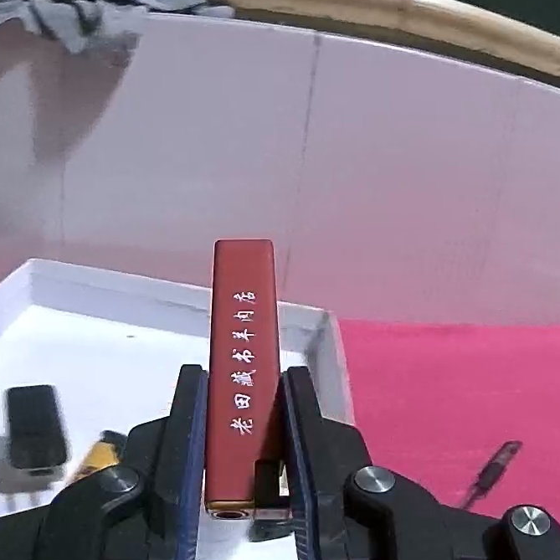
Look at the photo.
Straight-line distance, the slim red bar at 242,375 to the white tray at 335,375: 226 millimetres.
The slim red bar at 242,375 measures 16 millimetres across.
